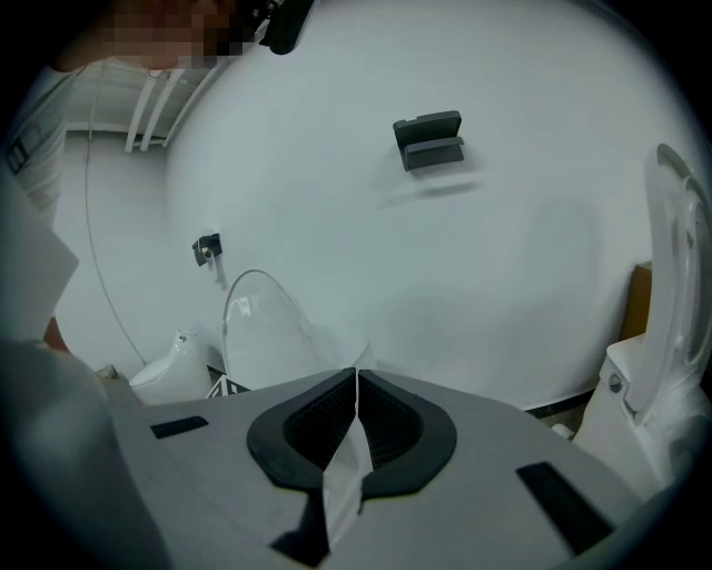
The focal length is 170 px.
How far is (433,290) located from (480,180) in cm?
33.6

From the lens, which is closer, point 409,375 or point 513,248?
point 513,248

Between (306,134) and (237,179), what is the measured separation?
0.410 meters

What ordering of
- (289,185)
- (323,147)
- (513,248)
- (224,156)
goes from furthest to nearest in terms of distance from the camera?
1. (224,156)
2. (289,185)
3. (323,147)
4. (513,248)

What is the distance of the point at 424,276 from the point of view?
46.9 cm

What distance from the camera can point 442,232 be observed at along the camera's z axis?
42.3 cm

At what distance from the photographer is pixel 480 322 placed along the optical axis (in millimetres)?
441

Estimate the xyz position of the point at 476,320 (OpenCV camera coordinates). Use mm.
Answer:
(355, 100, 444)

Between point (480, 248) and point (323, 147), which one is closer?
point (480, 248)

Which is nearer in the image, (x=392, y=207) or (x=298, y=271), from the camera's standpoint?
(x=392, y=207)

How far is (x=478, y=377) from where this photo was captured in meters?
0.477

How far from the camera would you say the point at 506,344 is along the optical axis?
0.423 m

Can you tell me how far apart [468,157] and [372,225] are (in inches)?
13.42

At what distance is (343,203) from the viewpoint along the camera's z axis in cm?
49.0

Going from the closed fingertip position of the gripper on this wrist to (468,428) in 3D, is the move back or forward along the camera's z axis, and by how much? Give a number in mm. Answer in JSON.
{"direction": "back", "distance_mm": 65}

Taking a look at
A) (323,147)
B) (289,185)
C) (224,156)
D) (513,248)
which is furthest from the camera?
(224,156)

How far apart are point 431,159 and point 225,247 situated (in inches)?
38.41

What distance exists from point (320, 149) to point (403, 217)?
36.7cm

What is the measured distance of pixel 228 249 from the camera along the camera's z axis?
726 millimetres

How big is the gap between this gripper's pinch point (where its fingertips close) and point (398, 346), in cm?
48.9

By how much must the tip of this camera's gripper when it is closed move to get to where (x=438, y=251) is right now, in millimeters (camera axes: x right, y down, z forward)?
(229, -153, 331)

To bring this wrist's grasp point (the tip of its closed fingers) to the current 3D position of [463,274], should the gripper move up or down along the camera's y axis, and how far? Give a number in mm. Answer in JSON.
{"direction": "up", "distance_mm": 88}

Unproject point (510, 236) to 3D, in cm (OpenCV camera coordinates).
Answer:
(41.3, -13.8, 35.9)

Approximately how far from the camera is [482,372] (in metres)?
0.469

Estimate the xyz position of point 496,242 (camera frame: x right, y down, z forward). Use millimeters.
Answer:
(376, -123, 377)

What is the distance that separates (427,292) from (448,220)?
0.691 ft

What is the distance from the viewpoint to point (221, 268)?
0.782 meters
